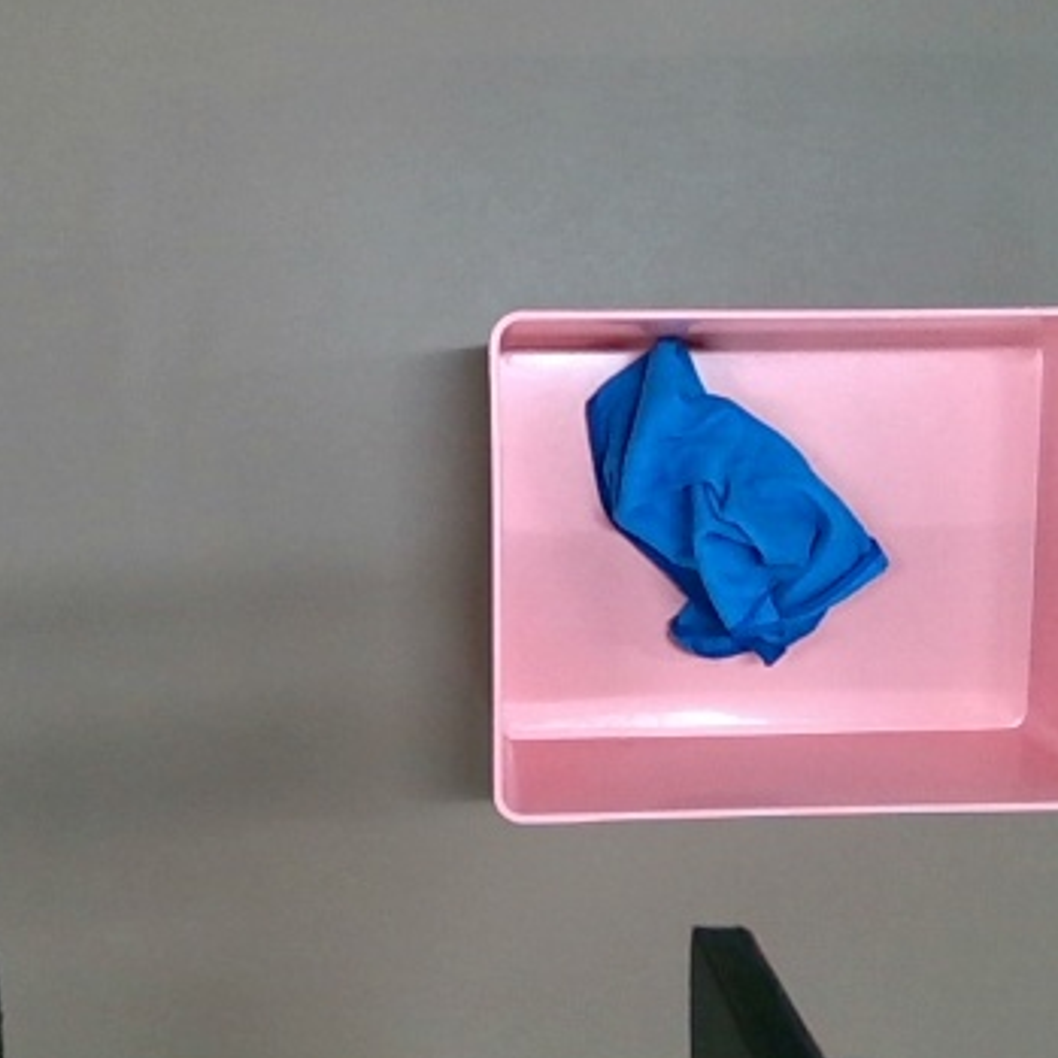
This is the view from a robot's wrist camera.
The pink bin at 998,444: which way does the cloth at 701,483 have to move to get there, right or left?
Right
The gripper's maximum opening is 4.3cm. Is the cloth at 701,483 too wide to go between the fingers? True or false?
True
